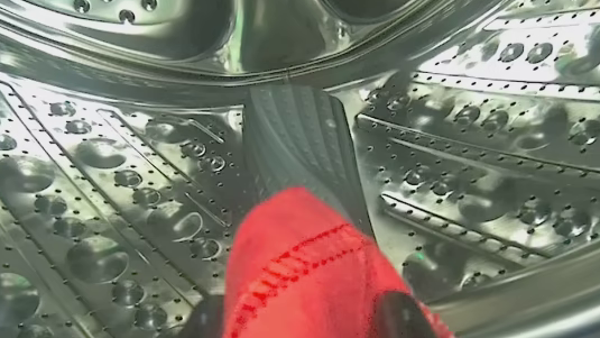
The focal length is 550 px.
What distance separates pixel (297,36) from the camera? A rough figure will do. 33 cm
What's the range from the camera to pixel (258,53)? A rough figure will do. 33 cm
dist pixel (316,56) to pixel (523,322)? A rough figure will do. 25 cm
